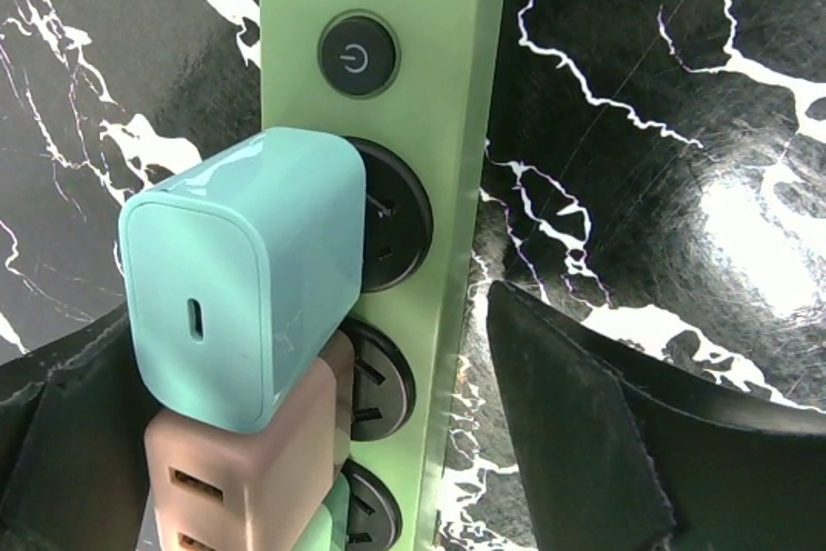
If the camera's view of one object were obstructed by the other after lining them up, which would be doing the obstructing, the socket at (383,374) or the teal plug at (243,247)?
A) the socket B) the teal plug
B
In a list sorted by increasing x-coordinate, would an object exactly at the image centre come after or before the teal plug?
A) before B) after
B
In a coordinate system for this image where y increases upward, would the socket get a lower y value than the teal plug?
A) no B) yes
B
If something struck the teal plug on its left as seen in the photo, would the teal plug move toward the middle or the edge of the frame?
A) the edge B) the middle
B
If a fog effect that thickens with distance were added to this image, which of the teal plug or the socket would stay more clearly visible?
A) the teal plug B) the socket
A
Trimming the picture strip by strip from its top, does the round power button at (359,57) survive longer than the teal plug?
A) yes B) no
B
